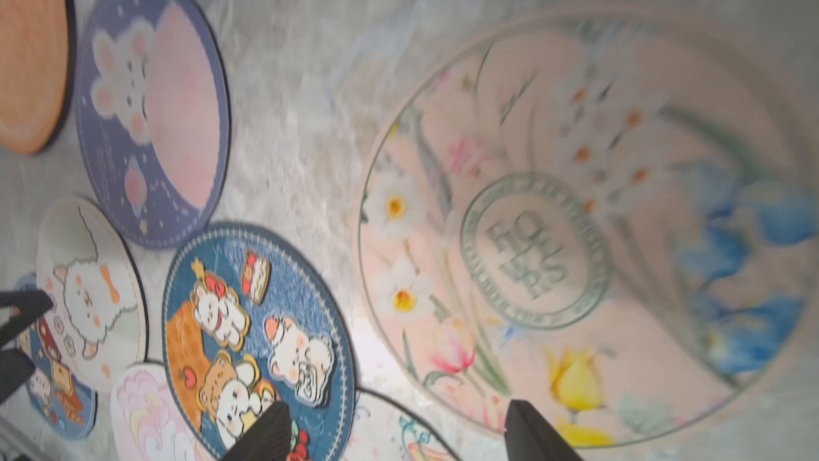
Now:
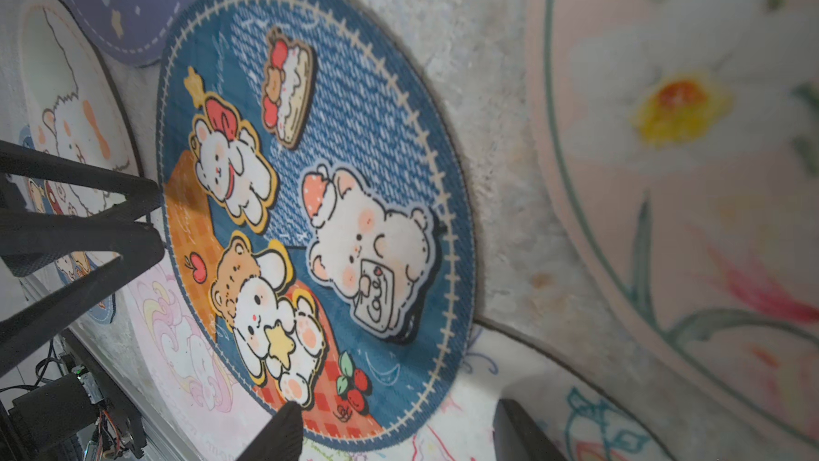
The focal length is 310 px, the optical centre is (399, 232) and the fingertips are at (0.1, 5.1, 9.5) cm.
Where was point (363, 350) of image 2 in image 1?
[303, 416]
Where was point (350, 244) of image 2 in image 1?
[292, 354]
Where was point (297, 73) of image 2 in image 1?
[261, 269]
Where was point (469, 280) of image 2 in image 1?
[350, 369]
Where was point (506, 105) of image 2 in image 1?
[354, 292]
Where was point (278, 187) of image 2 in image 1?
[250, 324]
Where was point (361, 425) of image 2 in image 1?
out of view
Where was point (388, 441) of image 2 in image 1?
out of view
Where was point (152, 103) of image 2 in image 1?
[163, 272]
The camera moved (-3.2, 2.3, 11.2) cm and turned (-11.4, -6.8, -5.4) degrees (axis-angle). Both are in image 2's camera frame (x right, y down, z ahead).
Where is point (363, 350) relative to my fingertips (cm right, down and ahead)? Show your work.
Same point in image 1: (303, 416)
Lens distortion: small, but non-square pixels can throw off triangulation
Estimated depth ≈ 12.5 cm
Right of the camera ≈ -1.4 cm
Down from the camera ≈ 4.4 cm
Offset = (right, down, depth) - fingertips = (-1.4, 4.4, 12.5) - (0.1, 5.1, 9.5) = (-1.5, -0.7, 3.0) cm
Between the fingers? no
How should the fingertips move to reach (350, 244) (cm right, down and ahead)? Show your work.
Same point in image 1: (292, 354)
Lens distortion: small, but non-square pixels can throw off triangulation
Estimated depth ≈ 11.4 cm
Right of the camera = (x - centre x) * depth / focal length = (350 - 399) * 11.4 / 310 = -1.8 cm
Down from the camera = (y - centre y) * depth / focal length = (244 - 232) * 11.4 / 310 = 0.4 cm
Offset = (right, down, depth) - fingertips = (-1.8, 0.4, 11.4) - (0.1, 5.1, 9.5) = (-1.9, -4.7, 1.9) cm
Between the fingers? no
